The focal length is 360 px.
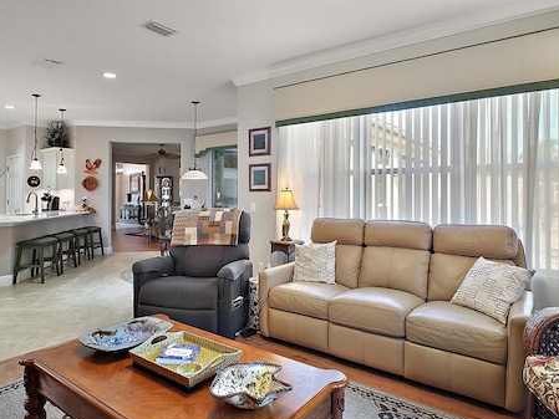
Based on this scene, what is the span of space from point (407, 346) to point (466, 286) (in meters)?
0.61

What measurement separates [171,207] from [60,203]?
2654 mm

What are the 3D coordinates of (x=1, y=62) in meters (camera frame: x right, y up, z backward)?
(-3.24, 1.72, -4.10)

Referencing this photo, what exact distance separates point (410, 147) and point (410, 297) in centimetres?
142

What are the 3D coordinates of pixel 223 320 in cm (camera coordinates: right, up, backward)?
(-47, -91, -303)

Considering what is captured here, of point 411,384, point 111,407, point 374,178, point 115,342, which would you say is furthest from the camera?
point 374,178

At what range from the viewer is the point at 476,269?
263 centimetres

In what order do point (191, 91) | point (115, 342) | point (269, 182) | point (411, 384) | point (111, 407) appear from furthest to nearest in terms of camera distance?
point (191, 91), point (269, 182), point (411, 384), point (115, 342), point (111, 407)

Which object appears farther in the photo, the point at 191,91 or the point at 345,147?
the point at 191,91

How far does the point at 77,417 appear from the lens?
1446 mm

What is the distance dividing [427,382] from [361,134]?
2.32 m

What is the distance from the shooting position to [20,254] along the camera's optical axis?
5168 mm

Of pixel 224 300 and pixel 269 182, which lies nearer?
pixel 224 300

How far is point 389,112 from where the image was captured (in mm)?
3531

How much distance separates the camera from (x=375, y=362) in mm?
2618

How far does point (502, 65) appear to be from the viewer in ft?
9.53

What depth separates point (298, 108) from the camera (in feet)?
13.4

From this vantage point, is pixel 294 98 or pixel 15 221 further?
pixel 15 221

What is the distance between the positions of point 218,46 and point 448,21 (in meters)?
2.18

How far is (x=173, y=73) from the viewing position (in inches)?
179

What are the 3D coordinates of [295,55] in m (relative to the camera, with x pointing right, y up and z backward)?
(0.18, 1.69, -3.88)

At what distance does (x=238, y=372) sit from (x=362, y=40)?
3229 millimetres

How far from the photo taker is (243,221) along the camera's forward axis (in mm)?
3647
